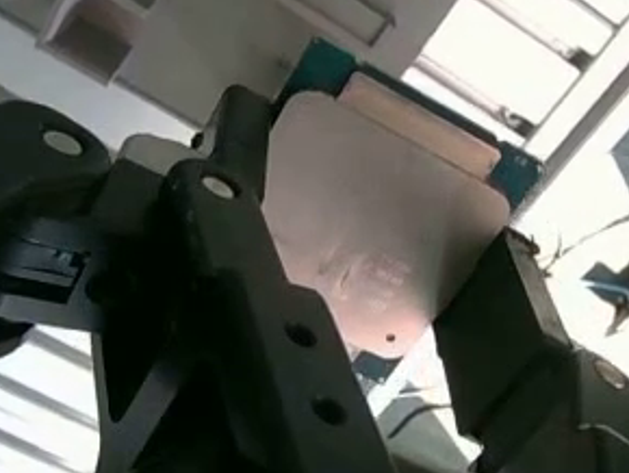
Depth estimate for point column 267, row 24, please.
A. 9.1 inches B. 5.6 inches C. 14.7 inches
C.
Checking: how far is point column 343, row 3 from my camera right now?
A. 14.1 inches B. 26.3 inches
A.
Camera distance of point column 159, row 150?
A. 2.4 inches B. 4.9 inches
B.
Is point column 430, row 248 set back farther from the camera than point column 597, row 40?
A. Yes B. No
B.
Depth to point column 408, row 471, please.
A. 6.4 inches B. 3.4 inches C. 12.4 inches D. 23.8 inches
B.
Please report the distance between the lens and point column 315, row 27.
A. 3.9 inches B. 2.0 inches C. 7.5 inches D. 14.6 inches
D.
